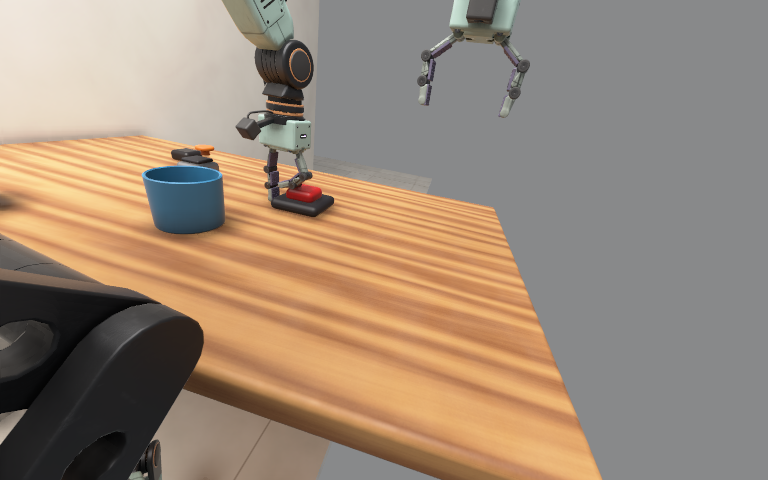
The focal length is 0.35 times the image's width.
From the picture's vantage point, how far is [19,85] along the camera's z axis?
2.243 feet

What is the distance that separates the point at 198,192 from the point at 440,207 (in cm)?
52.5

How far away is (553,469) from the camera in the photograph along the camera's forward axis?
20.7cm

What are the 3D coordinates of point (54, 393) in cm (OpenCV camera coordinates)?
(-13.5, 6.3, 11.7)

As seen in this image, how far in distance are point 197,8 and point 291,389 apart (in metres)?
1.44

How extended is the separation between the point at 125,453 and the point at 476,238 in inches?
21.79

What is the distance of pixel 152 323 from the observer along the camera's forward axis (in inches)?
5.31

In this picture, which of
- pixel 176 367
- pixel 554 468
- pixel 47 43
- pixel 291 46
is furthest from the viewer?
pixel 47 43

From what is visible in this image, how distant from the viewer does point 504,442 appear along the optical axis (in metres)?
0.22

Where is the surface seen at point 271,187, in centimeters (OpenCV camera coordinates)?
(-22.5, -10.5, 57.0)

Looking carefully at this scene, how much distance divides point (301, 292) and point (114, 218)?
0.34 metres

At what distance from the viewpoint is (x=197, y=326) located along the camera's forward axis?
158 mm

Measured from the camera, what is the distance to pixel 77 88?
2.584 ft

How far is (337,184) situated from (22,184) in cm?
58.4

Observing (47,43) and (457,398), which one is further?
(47,43)

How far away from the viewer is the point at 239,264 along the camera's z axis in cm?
37.9

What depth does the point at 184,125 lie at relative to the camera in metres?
1.13

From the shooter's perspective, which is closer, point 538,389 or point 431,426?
point 431,426

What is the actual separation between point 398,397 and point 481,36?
434 millimetres

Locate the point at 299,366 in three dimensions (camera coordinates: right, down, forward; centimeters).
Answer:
(-7.5, 11.2, 25.3)

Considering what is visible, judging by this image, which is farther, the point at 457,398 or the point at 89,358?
the point at 457,398

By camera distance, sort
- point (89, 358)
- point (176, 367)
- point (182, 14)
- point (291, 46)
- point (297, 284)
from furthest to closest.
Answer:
point (182, 14)
point (291, 46)
point (297, 284)
point (176, 367)
point (89, 358)

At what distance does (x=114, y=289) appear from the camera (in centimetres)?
14.9
